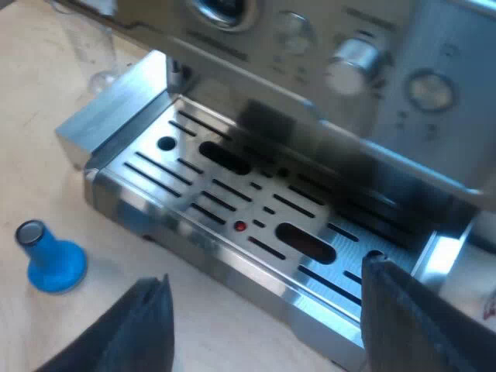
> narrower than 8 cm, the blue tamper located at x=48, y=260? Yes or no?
Yes
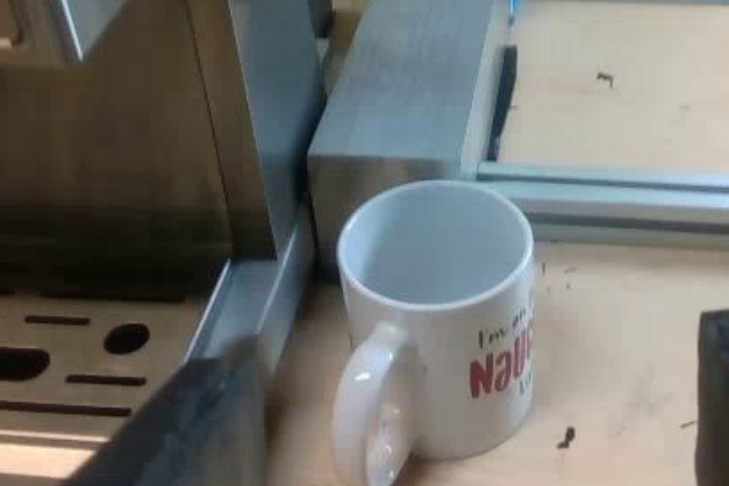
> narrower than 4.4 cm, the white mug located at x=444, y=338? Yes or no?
No
